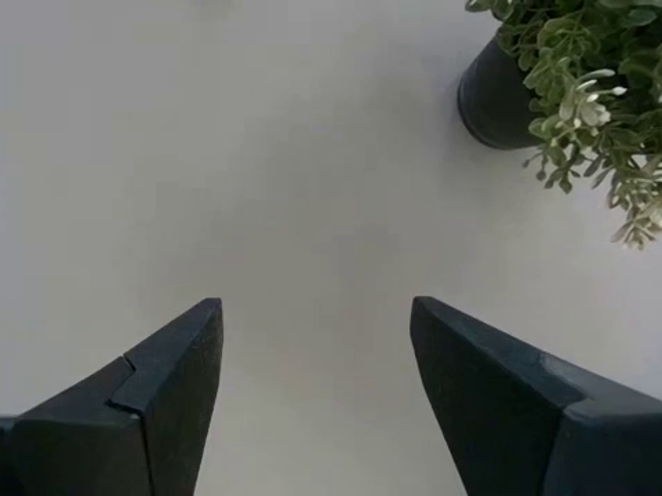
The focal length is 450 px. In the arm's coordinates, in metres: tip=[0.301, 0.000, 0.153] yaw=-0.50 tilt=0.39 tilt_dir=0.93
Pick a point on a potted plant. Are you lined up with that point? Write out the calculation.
Potted plant: pixel (592, 95)
Spot straight below the gripper: (289, 286)
Gap right in the picture ≈ 0.084 m
Gap up in the picture ≈ 0.066 m
Picture right, in the arm's axes = (cos(yaw), sin(yaw)) = (cos(-0.50), sin(-0.50)) = (0.878, -0.479)
Picture up, in the arm's axes = (-sin(yaw), cos(yaw)) = (0.479, 0.878)
Move = gap right * picture right + gap up * picture up = 0.084 * (0.878, -0.479) + 0.066 * (0.479, 0.878) = (0.105, 0.018) m
New position = tip + move = (0.301, 0.000) + (0.105, 0.018) = (0.406, 0.018) m
Distance to move = sqrt(0.105^2 + 0.018^2) = 0.107 m
Lined up (within 0.02 m)? 0.107 >= 0.02, so no
